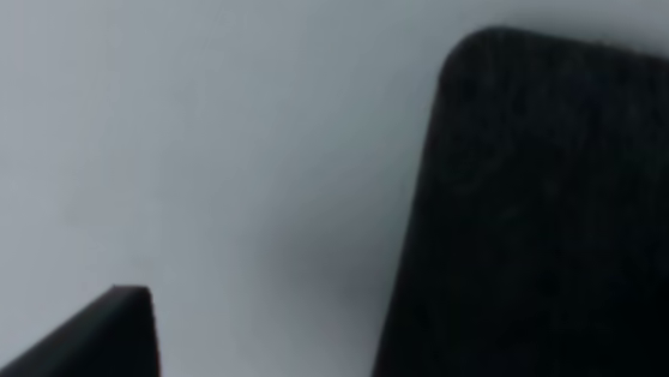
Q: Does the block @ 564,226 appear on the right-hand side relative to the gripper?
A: Yes.
